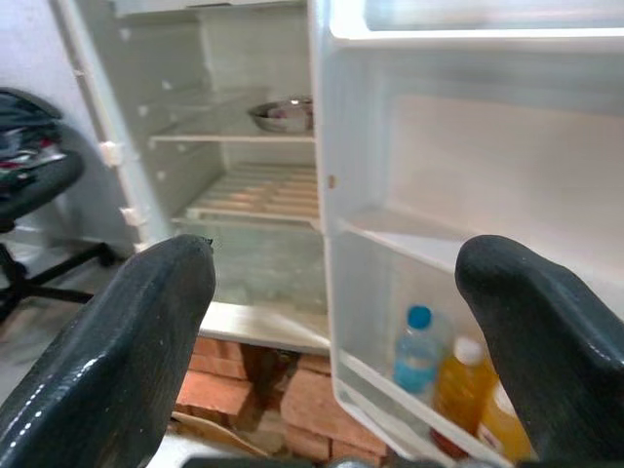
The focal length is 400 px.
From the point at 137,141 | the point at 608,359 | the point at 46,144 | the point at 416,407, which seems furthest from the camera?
the point at 46,144

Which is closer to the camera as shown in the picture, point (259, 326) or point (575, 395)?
point (575, 395)

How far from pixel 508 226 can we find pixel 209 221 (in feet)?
1.843

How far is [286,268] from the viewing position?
2.669 feet

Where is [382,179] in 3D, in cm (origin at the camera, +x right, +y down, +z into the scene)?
(8.1, -6.3, 46.9)

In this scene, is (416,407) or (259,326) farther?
(259,326)

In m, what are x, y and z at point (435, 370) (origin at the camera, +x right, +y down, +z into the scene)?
(0.152, 0.172, 0.496)

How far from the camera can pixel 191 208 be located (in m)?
0.811

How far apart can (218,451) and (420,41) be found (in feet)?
2.832

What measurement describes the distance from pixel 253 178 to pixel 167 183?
0.636ft

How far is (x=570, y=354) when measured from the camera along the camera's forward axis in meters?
0.066

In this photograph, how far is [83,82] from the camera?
1.994 feet

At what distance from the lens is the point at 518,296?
3.11 inches

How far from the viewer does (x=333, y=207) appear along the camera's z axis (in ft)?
1.505

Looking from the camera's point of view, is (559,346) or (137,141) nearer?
(559,346)

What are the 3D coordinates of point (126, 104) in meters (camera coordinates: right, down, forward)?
(-0.315, -0.216, 0.667)

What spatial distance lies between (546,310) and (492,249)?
0.024 meters

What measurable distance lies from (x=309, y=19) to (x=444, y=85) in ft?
0.458

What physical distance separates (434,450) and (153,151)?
26.25 inches

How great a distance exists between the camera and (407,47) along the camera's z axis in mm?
323

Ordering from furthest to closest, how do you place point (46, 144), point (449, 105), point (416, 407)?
1. point (46, 144)
2. point (416, 407)
3. point (449, 105)

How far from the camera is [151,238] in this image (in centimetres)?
76.6

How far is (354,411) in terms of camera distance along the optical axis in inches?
23.63
